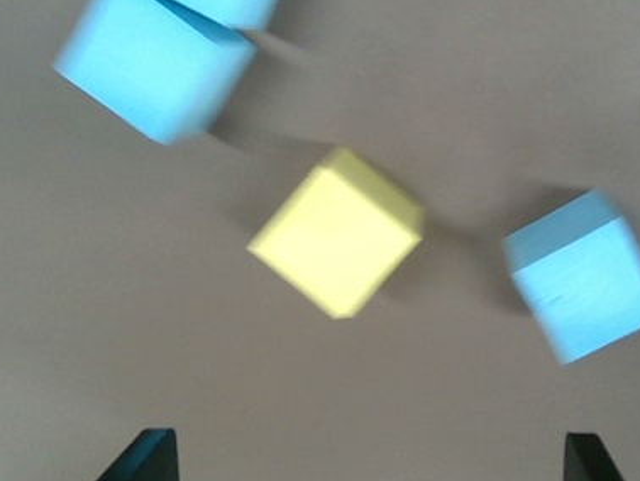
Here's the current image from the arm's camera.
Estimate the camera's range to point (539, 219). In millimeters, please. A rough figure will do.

Point (539, 219) sits about 380 millimeters away.

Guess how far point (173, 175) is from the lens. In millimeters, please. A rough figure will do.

I'd estimate 418 millimeters.

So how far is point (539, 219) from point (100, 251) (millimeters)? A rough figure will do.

Straight line: 278 millimeters.

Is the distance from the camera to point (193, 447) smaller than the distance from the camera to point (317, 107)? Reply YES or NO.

NO

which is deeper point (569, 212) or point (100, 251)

Point (100, 251), it's more distant.

